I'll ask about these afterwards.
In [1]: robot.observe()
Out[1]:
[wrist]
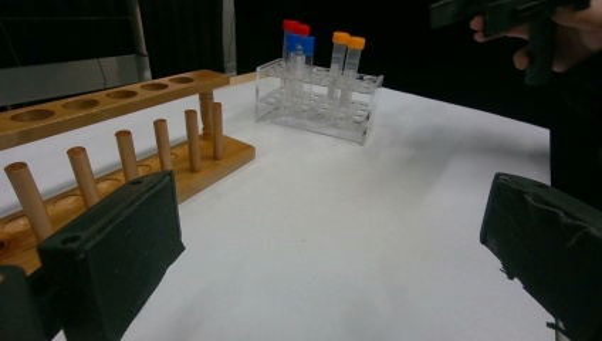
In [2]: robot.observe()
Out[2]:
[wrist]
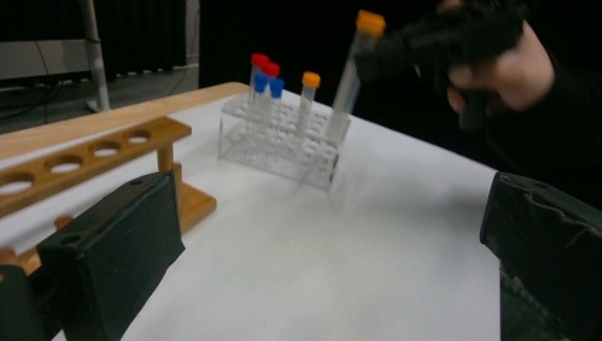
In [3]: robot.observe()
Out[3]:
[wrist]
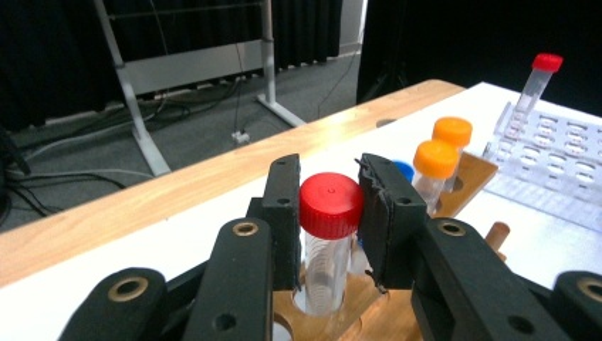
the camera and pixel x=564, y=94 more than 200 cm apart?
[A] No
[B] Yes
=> A
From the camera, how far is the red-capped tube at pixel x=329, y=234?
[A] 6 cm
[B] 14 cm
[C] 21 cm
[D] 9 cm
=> D
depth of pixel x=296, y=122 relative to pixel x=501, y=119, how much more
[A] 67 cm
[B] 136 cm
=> B
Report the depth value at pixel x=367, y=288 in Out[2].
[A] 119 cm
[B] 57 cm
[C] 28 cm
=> C
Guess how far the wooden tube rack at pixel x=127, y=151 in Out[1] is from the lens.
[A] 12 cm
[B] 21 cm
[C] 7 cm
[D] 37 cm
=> B
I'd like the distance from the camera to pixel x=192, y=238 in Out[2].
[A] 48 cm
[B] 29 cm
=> B
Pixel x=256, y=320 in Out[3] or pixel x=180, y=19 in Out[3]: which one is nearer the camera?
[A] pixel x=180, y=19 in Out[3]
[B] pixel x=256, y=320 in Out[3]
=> B
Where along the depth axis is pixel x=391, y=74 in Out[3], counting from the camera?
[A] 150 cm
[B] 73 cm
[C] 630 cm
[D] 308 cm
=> A
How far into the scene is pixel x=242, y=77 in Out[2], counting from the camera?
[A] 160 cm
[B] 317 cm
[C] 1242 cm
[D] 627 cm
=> A
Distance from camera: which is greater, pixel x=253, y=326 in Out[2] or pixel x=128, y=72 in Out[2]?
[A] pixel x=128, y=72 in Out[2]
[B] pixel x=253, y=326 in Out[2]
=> A
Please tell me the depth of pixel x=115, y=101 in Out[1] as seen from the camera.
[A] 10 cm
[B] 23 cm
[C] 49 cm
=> B
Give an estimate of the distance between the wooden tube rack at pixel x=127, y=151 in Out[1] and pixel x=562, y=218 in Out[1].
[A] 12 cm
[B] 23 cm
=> B
